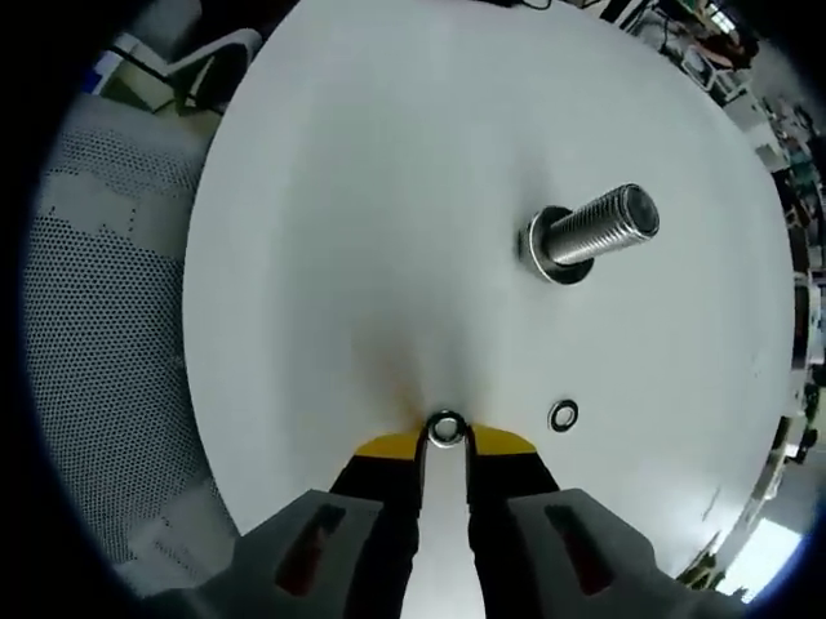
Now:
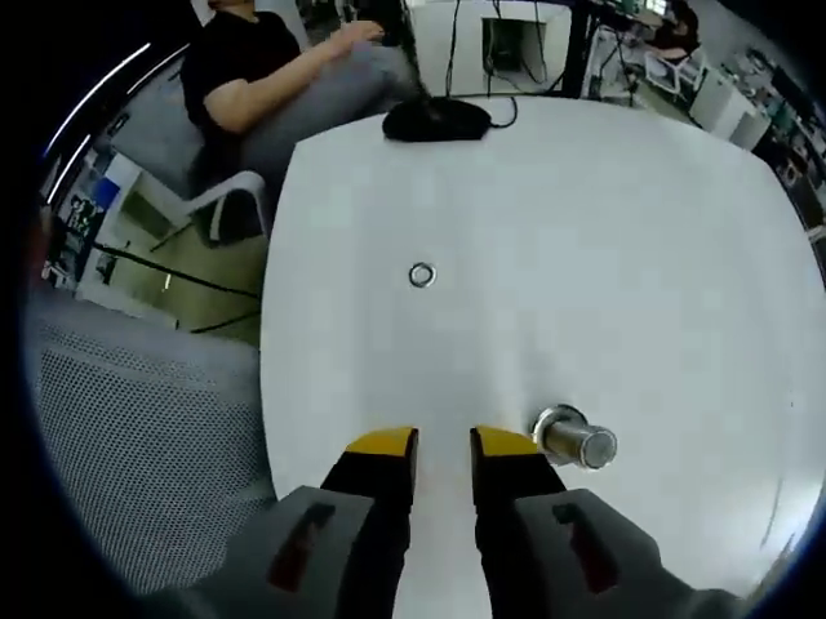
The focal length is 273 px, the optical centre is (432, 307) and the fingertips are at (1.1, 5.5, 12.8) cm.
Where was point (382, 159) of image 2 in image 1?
[405, 1]
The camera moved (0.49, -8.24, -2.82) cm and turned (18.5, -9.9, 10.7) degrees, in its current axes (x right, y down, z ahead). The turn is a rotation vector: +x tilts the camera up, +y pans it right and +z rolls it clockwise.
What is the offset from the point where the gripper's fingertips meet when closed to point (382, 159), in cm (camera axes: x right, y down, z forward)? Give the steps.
Match in image 1: (405, 1)
Lens distortion: too large to triangulate
Depth ≈ 24.2 cm
Right of the camera ≈ -5.0 cm
Down from the camera ≈ -14.9 cm
From the fingertips = (right, down, depth) - fingertips = (-5.0, -14.9, 24.2) - (1.1, 5.5, 12.8) = (-6.1, -20.4, 11.4) cm
If I closed now, would that point be between the fingertips? no
